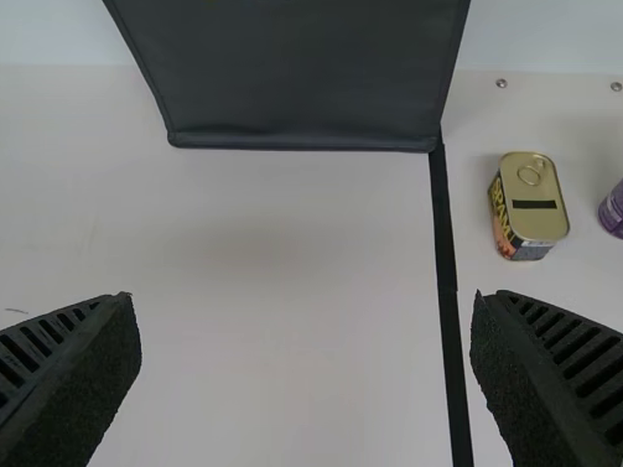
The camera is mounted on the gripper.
Operator: How long would the Spam can near <525, 195> be if I held it up to a ruler? In centimetres, please. Return JSON.
Robot: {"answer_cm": 10.9}
Operator: Would you mind estimating how wide the Spam can near <525, 195> is? In centimetres, please. Return JSON.
Robot: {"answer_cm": 6.6}
